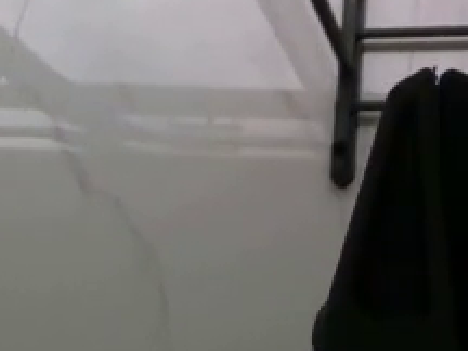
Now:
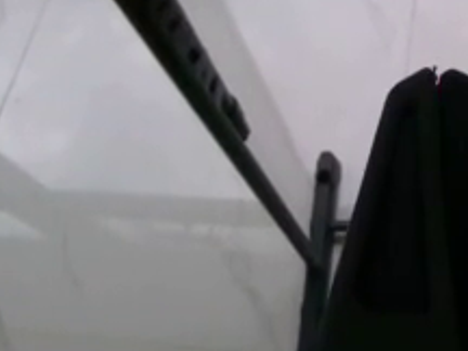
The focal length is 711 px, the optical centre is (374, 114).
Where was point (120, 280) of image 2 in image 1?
[167, 91]
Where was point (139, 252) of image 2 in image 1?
[184, 66]
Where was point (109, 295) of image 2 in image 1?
[158, 104]
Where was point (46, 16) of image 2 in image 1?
out of view
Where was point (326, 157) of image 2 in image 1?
out of view
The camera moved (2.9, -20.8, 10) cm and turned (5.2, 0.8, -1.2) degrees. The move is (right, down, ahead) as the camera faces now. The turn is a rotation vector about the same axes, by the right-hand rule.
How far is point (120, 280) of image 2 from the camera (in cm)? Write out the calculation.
In image 1: (167, 91)
Lens distortion: small
Corrected for the turn = (167, 91) rotated by (-5.2, -0.8, 1.2) degrees = (156, 151)
Shift in y = 151 - 280 = -129 px
Pixels from centre = 151 - 114 = 37 px
Depth = (focal length * move down - pixels from centre * move ahead) / shift = (711 * (-20.8) - 37 * 10) / (-129) = (-14788.8 - 370) / (-129) = -15158.8 / (-129) = 117.5 cm
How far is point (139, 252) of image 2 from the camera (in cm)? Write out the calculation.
In image 1: (184, 66)
Lens distortion: small
Corrected for the turn = (184, 66) rotated by (-5.2, -0.8, 1.2) degrees = (174, 126)
Shift in y = 126 - 252 = -126 px
Pixels from centre = 126 - 114 = 12 px
Depth = (focal length * move down - pixels from centre * move ahead) / shift = (711 * (-20.8) - 12 * 10) / (-126) = (-14788.8 - 120) / (-126) = -14908.8 / (-126) = 118.3 cm
